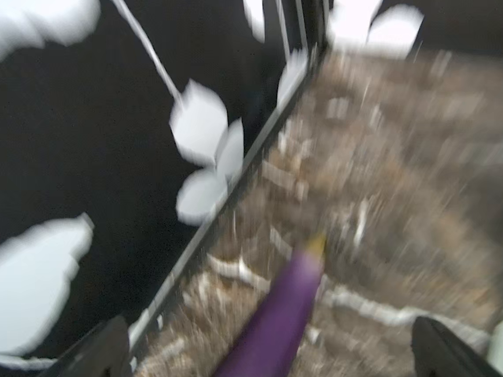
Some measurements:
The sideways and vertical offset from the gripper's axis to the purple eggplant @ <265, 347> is 2 mm to the left and 129 mm down.
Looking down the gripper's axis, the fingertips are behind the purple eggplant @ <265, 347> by 79 mm.
